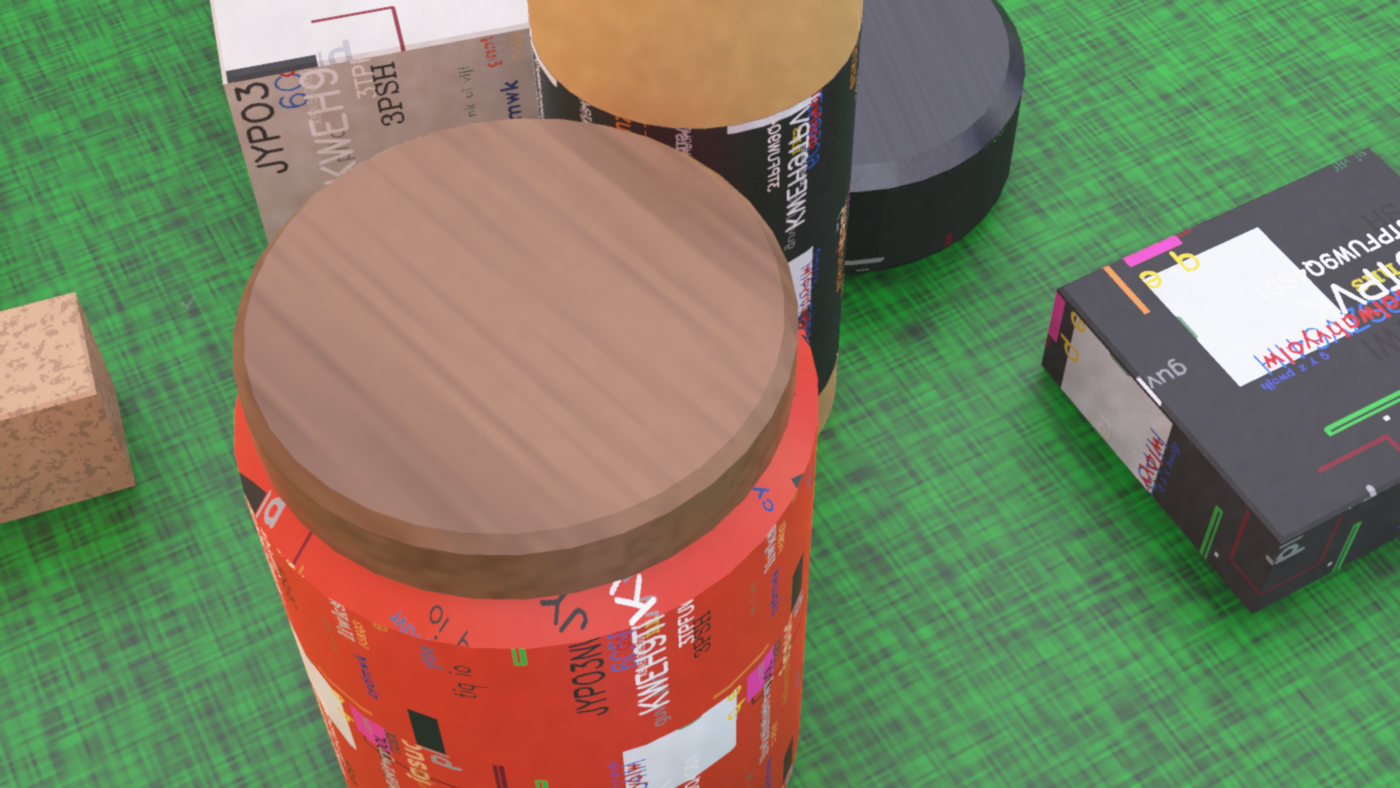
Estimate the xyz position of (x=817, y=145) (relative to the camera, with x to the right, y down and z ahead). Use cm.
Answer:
(2.1, -4.4, 33.7)

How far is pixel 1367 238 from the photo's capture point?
0.410 m

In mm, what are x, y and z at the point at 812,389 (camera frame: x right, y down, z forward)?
(17, -1, 287)

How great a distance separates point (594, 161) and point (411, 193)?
1.09 inches

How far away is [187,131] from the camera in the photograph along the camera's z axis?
0.473 m

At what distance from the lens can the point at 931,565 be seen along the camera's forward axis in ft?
1.291

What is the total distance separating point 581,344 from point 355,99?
152mm

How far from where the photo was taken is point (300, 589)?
0.274m

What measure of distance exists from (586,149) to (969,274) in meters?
0.170

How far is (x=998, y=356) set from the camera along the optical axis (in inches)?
16.79

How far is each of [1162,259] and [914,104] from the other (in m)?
0.064

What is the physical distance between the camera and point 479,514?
250 mm

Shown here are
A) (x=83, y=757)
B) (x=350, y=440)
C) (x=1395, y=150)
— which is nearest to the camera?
(x=350, y=440)

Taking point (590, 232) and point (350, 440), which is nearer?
point (350, 440)

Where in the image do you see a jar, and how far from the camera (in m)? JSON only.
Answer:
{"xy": [535, 463], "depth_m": 0.255}

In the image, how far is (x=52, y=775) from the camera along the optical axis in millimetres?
367

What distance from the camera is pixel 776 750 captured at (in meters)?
0.334

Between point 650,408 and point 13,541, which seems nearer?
point 650,408
